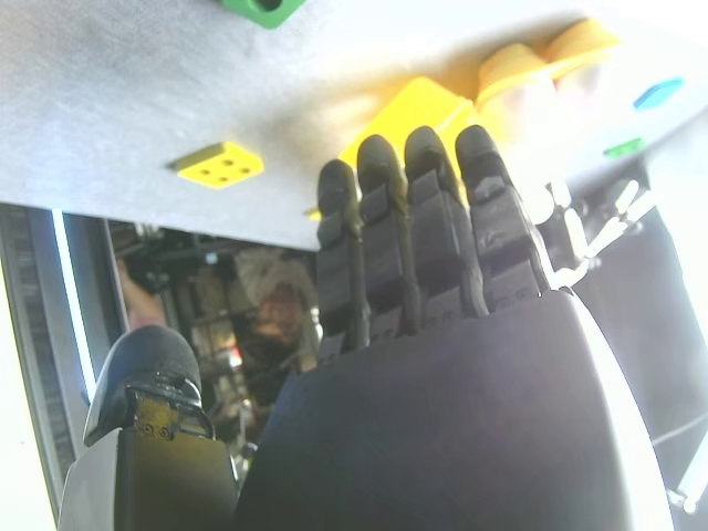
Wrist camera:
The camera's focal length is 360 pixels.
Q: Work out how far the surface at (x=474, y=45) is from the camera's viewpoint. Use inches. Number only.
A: 7.7
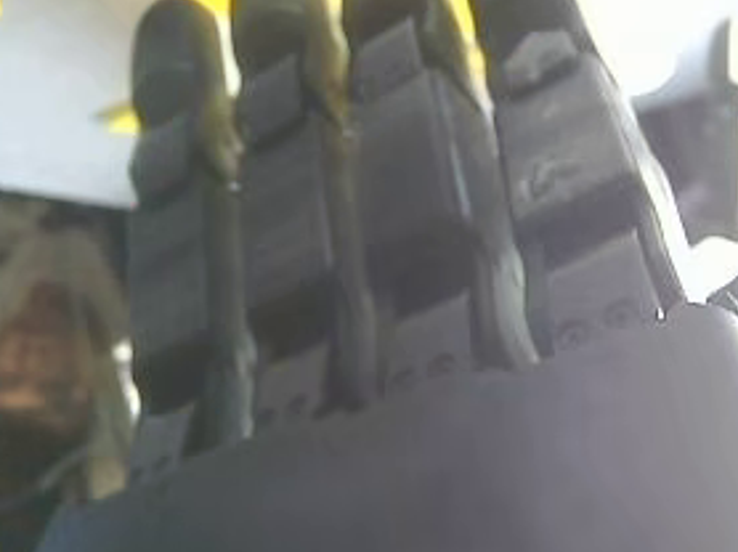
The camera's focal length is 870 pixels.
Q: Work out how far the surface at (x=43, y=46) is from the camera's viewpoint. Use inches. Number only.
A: 11.4
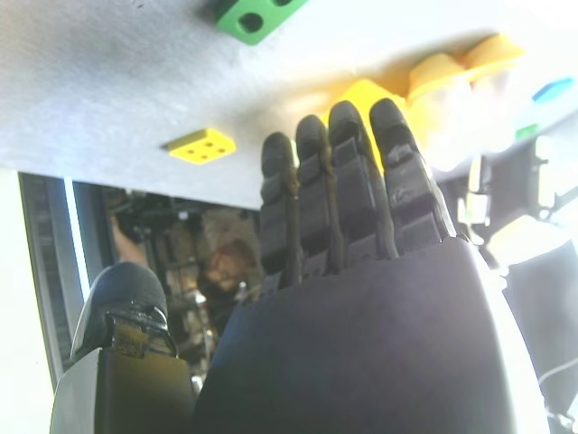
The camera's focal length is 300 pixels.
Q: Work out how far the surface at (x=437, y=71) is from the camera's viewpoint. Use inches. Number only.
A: 8.0
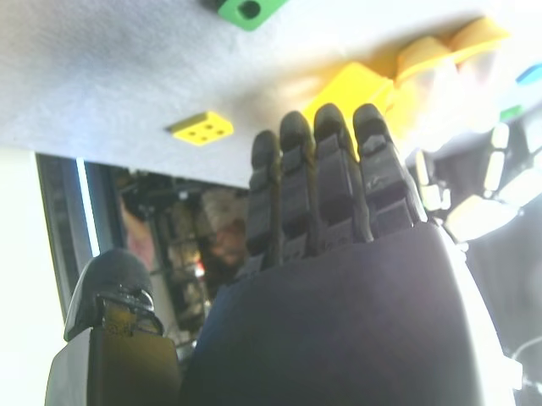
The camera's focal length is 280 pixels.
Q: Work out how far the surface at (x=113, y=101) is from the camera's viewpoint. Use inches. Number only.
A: 7.3
